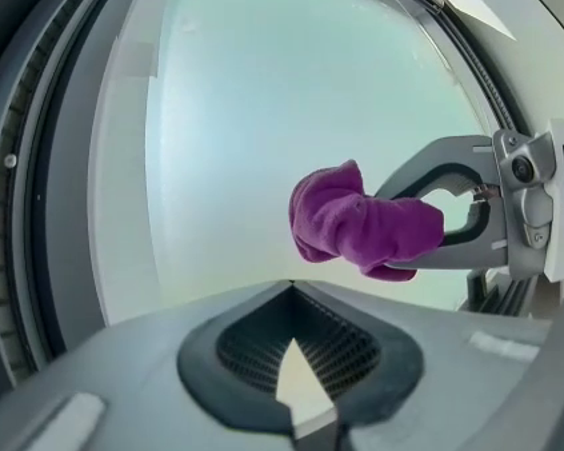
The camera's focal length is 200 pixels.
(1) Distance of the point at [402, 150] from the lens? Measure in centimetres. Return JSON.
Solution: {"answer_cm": 24.1}
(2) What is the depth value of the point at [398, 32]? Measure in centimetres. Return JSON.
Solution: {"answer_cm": 29.3}
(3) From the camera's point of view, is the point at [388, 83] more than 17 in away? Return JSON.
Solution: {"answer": false}
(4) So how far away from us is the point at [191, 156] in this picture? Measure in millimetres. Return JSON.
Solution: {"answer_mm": 149}
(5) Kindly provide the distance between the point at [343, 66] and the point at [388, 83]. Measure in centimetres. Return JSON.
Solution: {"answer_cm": 9.4}
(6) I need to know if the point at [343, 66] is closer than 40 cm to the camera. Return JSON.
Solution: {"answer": true}
